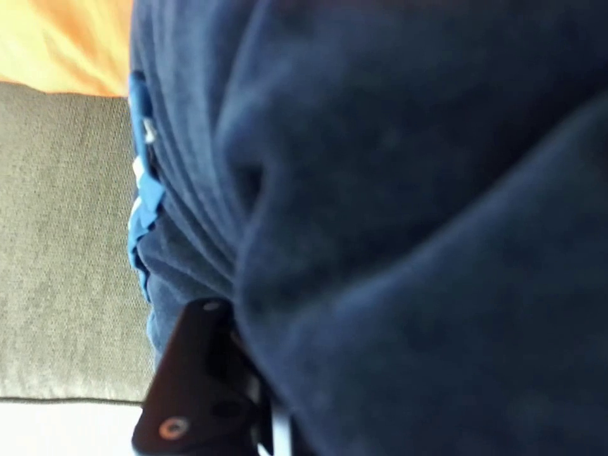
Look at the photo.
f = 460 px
Prompt: Distance of the sofa at column 50, row 253 from the lens in cm? Round it. Answer in a sentence.
Response: From the lens, the sofa at column 50, row 253 is about 53 centimeters away.

Prompt: Distance of the spot at pixel column 53, row 273 from the lens in cm? Round it. Answer in a sentence.
Response: From the lens, the spot at pixel column 53, row 273 is about 52 centimeters away.

Prompt: Distance of the spot at pixel column 385, row 265 from the lens in cm? Round it. Answer in a sentence.
Response: From the lens, the spot at pixel column 385, row 265 is about 8 centimeters away.

